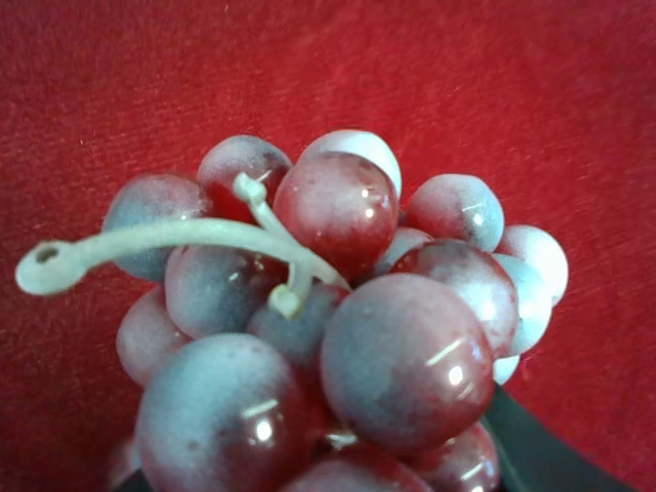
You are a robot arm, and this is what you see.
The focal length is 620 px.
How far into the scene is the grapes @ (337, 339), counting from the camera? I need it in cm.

About 7.7 cm

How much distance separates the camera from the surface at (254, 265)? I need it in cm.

About 9.5 cm

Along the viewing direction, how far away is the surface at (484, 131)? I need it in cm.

About 25.7 cm

